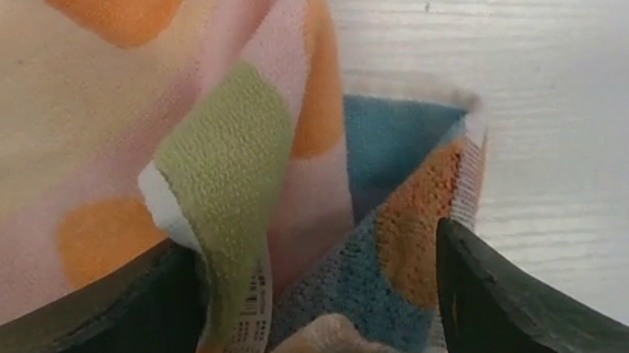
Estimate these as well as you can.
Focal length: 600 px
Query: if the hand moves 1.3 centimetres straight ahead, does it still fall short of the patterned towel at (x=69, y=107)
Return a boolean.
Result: True
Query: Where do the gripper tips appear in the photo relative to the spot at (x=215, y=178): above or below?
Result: Below
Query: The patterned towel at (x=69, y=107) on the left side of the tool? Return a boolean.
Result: True
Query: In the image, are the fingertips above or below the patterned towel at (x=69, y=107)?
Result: Below
